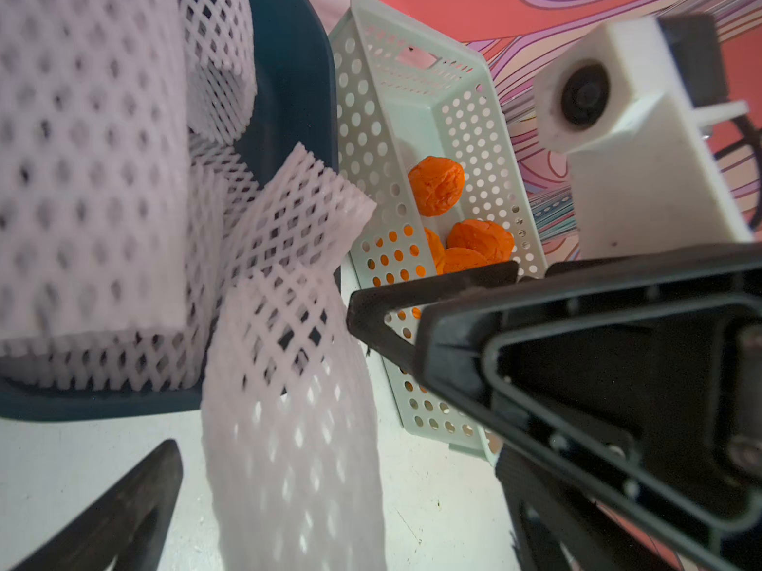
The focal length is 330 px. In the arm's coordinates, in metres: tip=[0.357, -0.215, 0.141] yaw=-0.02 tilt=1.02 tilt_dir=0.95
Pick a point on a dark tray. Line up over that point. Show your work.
Dark tray: at (295, 88)
Spot straight below the gripper: (188, 425)
Offset right in the picture ≈ 0.033 m
Offset up in the picture ≈ 0.217 m
Picture right, in the arm's axes = (cos(yaw), sin(yaw)) = (cos(-0.02), sin(-0.02)) = (1.000, -0.020)
Picture up, in the arm's axes = (-sin(yaw), cos(yaw)) = (0.020, 1.000)
Move = offset right × picture right + offset up × picture up = 0.033 × (1.000, -0.020) + 0.217 × (0.020, 1.000) = (0.037, 0.216) m
Goal = tip + move = (0.357, -0.215) + (0.037, 0.216) = (0.394, 0.001) m
Distance to move = √(0.037² + 0.216²) = 0.219 m
Lined up before moving (within 0.02 m)? 0.219 ≥ 0.02, so no
